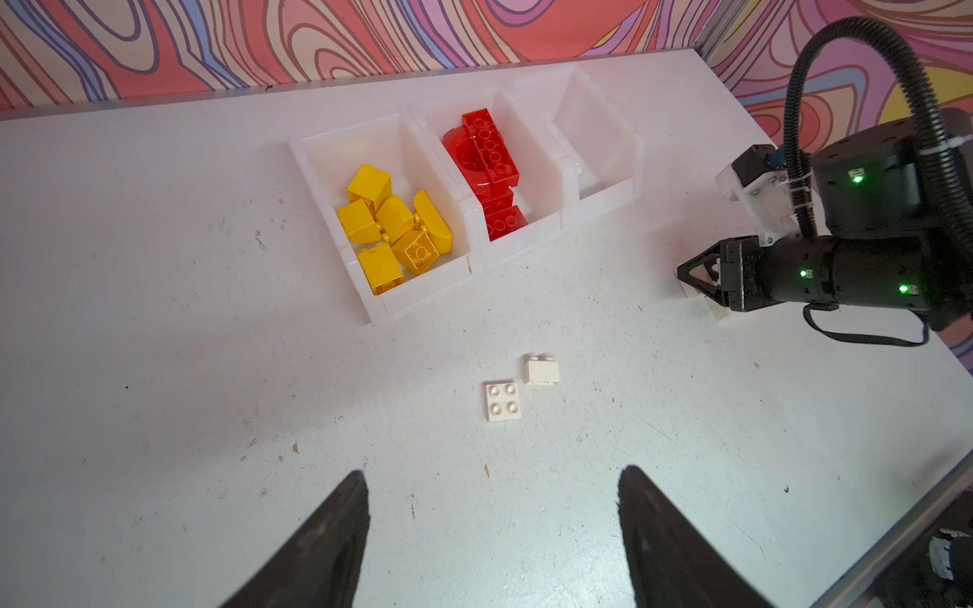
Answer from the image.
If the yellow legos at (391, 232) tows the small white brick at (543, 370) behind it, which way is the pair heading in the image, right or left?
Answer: left
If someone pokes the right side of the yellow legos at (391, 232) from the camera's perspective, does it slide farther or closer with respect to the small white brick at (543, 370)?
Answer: farther
